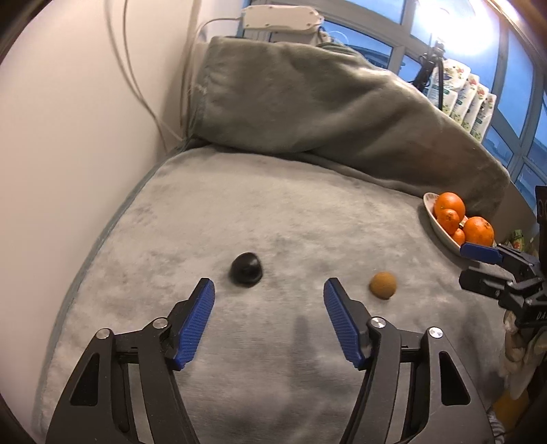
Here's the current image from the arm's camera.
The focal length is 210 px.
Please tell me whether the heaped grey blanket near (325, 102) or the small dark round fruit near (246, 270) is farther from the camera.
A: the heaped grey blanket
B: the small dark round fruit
A

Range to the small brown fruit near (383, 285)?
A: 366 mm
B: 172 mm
B

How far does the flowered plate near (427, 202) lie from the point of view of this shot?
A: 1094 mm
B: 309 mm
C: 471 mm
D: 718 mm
B

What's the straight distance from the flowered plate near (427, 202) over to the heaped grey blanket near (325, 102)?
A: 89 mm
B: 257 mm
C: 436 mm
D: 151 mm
B

